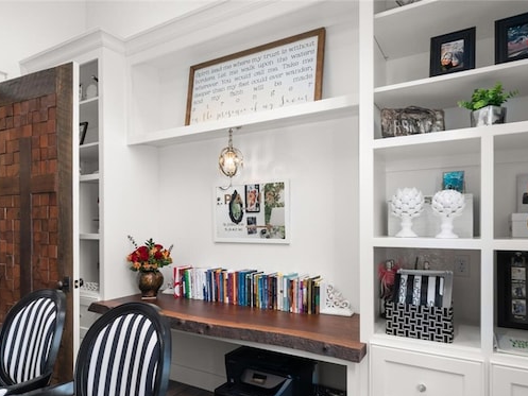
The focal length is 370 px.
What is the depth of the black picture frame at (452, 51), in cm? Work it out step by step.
Edges: (474, 26), (429, 76)
Actual span ≈ 30.6 cm
Span in the image = sqrt((474 - 429)^2 + (76 - 26)^2) = 67 px
Depth = focal length * actual span / span in the image = 370 * 30.6 / 67 = 169.0 cm
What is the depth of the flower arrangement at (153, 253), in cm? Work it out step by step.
Edges: (126, 257), (172, 257)
Actual span ≈ 33.5 cm
Span in the image = 172 - 126 = 46 px
Depth = focal length * actual span / span in the image = 370 * 33.5 / 46 = 269.5 cm
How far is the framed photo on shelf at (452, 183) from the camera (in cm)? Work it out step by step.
Edges: (441, 181), (465, 181)
Actual span ≈ 11.6 cm
Span in the image = 465 - 441 = 24 px
Depth = focal length * actual span / span in the image = 370 * 11.6 / 24 = 178.8 cm
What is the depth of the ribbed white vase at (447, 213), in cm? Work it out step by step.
Edges: (448, 189), (448, 238)
Actual span ≈ 21.9 cm
Span in the image = 238 - 189 = 49 px
Depth = focal length * actual span / span in the image = 370 * 21.9 / 49 = 165.4 cm
